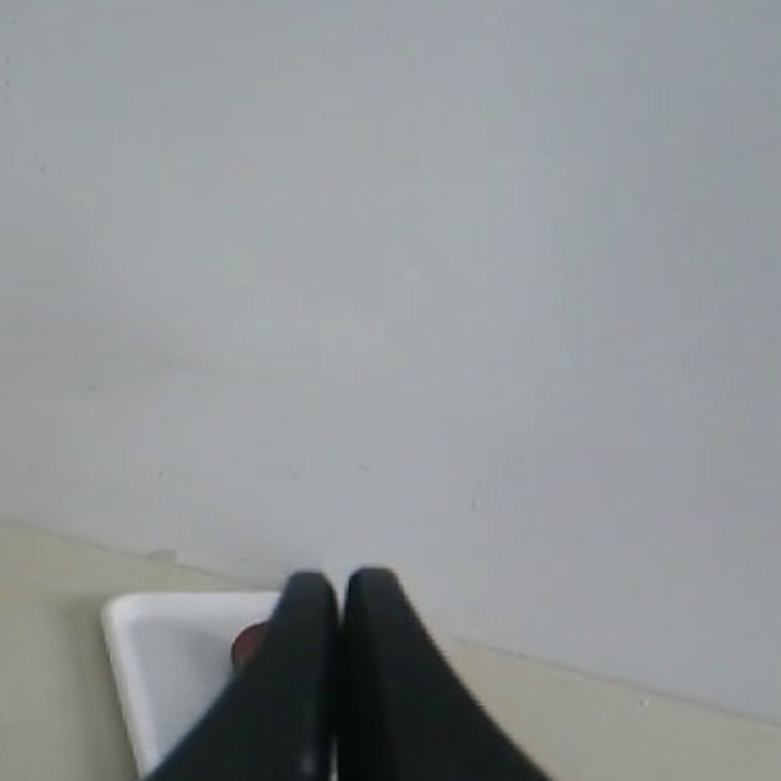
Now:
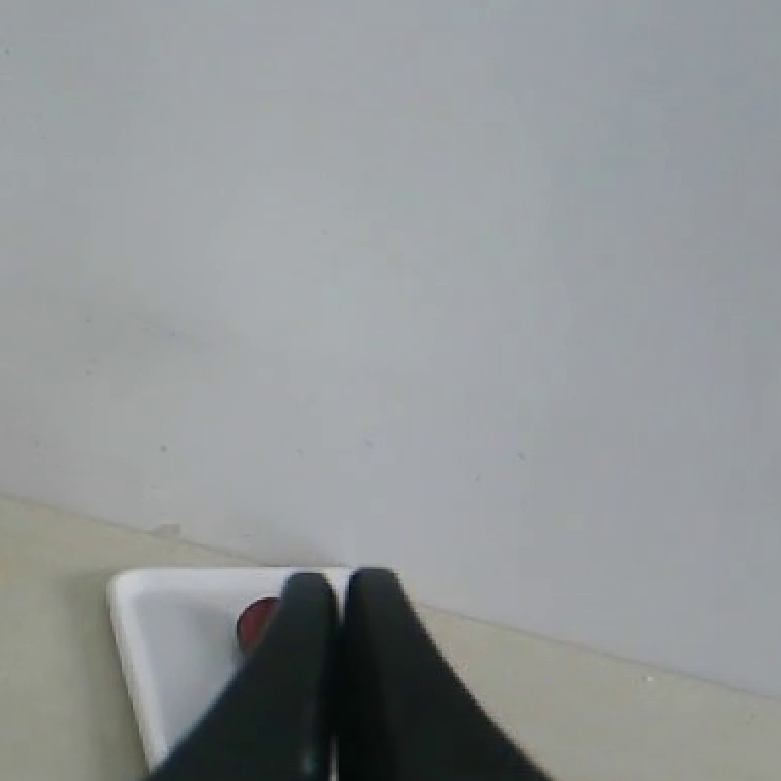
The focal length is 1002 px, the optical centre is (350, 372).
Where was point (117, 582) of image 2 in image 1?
[112, 606]
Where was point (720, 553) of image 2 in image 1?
[714, 574]
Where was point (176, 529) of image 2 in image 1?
[171, 553]
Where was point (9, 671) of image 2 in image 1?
[3, 696]
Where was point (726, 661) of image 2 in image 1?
[722, 683]
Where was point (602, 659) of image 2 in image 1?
[598, 682]
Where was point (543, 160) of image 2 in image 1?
[534, 185]
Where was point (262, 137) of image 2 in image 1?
[256, 163]
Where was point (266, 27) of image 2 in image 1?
[260, 56]
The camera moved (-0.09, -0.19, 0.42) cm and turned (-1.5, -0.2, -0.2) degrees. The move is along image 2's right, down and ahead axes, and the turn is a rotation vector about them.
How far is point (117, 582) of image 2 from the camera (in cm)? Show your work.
In image 1: (112, 606)
Lens distortion: small
Corrected for the turn = (112, 606) rotated by (1.5, 0.2, 0.2) degrees = (116, 578)
Disparity in y = 578 - 582 = -4 px, too small to triangulate
Depth ≈ 63.5 cm
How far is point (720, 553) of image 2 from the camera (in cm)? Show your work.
In image 1: (714, 574)
Lens distortion: small
Corrected for the turn = (714, 574) rotated by (1.5, 0.2, 0.2) degrees = (715, 548)
Disparity in x = 715 - 720 = -5 px, too small to triangulate
Depth ≈ 65.9 cm
